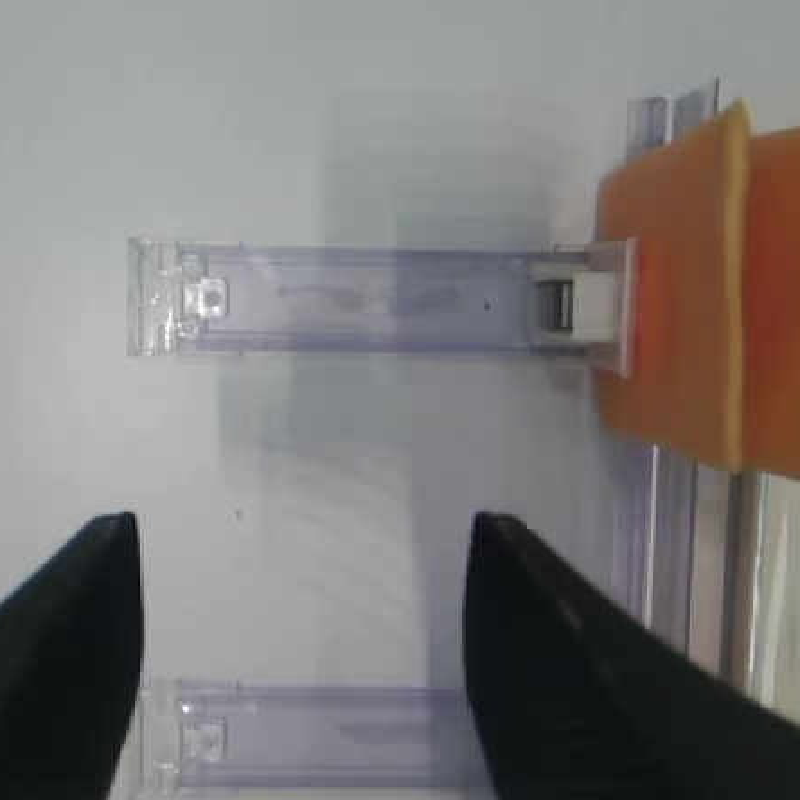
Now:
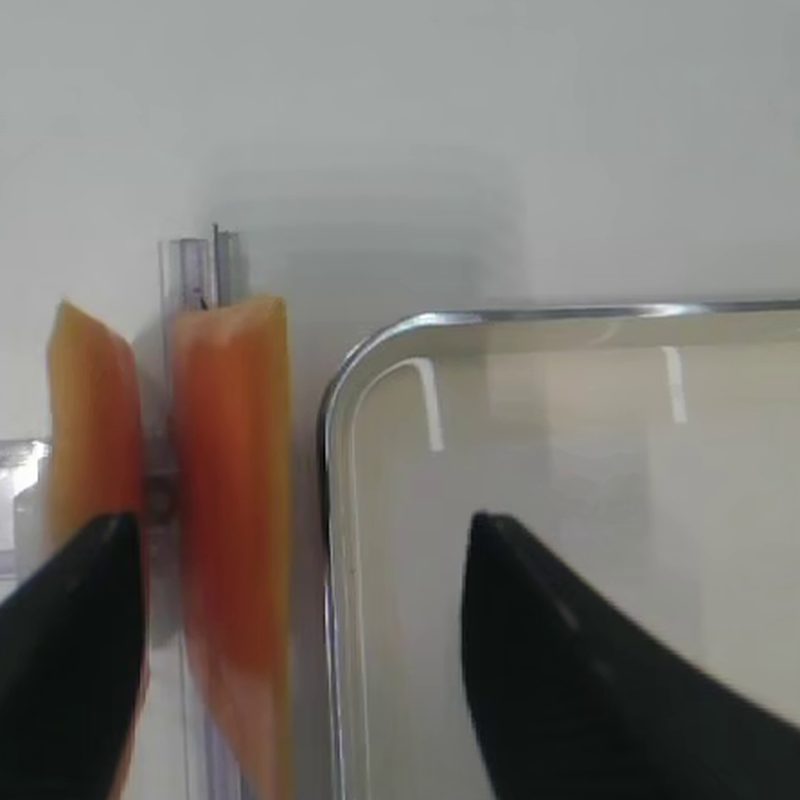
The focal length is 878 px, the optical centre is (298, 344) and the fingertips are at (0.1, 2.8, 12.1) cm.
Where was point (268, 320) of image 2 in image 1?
out of view
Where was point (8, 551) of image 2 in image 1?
[497, 336]
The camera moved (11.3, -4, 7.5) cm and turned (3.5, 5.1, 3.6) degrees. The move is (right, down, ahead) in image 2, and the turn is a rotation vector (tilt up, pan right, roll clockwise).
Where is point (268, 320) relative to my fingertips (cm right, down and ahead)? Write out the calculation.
Match in image 1: out of view, so can't triangulate
Depth by eye: about 14.1 cm
Right of the camera = (x - centre x) * depth / focal length = (268 - 298) * 14.1 / 878 = -0.5 cm
Down from the camera = (y - centre y) * depth / focal length = (320 - 344) * 14.1 / 878 = -0.4 cm
From the fingertips = (right, down, depth) - fingertips = (-0.5, -0.4, 14.1) - (0.1, 2.8, 12.1) = (-0.6, -3.2, 2.0) cm
If I closed now, would that point be between the fingertips? no
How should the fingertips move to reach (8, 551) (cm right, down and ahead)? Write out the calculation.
Match in image 1: (497, 336)
Lens distortion: small
Without the rotation = (497, 336) rotated by (-3.5, -5.1, -3.6) degrees = (417, 380)
Parallax in x = 417 - 8 = 409 px
Pixels from centre = 417 - 298 = 119 px
Depth = (focal length * move right - pixels from centre * move ahead) / parallax = (878 * 11.3 - 119 * 7.5) / 409 = (9921.4 - 892.5) / 409 = 9028.9 / 409 = 22.1 cm
Right of the camera = (x - centre x) * depth / focal length = (8 - 298) * 22.1 / 878 = -7.3 cm
Down from the camera = (y - centre y) * depth / focal length = (551 - 344) * 22.1 / 878 = 5.2 cm
From the fingertips = (right, down, depth) - fingertips = (-7.3, 5.2, 22.1) - (0.1, 2.8, 12.1) = (-7.4, 2.4, 10.0) cm
If I closed now, would that point be between the fingertips? no
